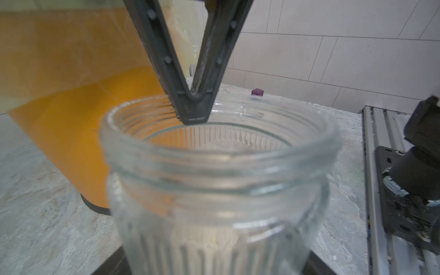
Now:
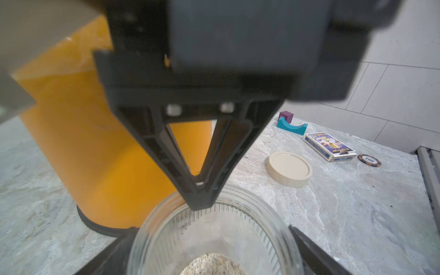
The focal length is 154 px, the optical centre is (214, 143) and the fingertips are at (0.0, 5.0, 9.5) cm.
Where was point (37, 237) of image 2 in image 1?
[55, 227]
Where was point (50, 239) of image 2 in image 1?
[67, 226]
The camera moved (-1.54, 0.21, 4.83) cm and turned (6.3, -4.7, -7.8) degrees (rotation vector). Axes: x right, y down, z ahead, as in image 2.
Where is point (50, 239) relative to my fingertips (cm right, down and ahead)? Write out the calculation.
In image 1: (67, 226)
Lens distortion: small, but non-square pixels can throw off triangulation
Estimated depth ≈ 19.5 cm
Right of the camera ≈ -20.9 cm
Down from the camera ≈ 11.4 cm
From the fingertips = (right, down, depth) − fingertips = (-20.9, 11.4, 19.5) − (0.0, 5.0, 9.5) = (-20.9, 6.4, 10.0) cm
Between the fingers? no
